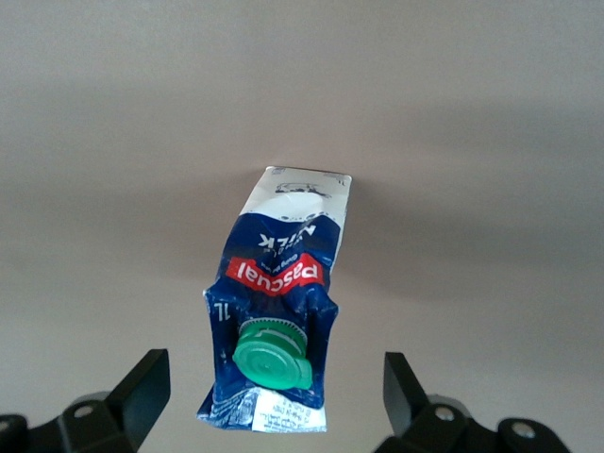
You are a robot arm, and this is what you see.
point x=578, y=154 camera distance - 28.4 cm
spatial distance point x=561, y=387 to point x=74, y=63 - 56.4 cm
farther from camera (point x=172, y=59 vs point x=561, y=387) - point x=561, y=387
